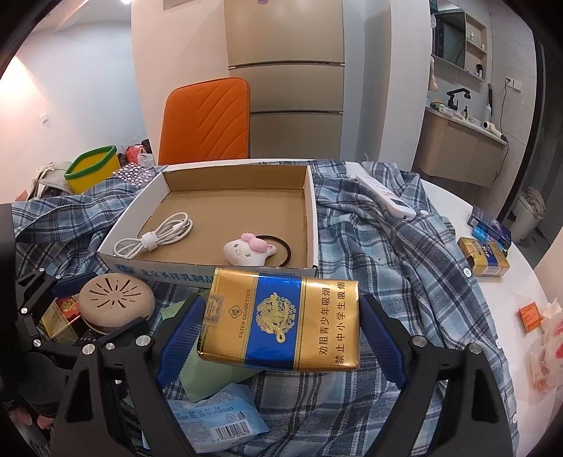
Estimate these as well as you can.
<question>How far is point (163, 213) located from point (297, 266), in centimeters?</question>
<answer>Best guess: 21.6 cm.</answer>
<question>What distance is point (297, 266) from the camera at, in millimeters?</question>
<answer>Point (297, 266) sits about 218 mm away.</answer>
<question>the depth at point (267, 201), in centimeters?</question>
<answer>The depth is 29.9 cm.</answer>
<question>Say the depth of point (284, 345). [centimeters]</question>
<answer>Point (284, 345) sits about 9.7 cm away.</answer>
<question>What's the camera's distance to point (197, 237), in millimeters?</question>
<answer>I'd estimate 253 mm.</answer>
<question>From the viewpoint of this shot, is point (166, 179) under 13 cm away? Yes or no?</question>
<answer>No</answer>
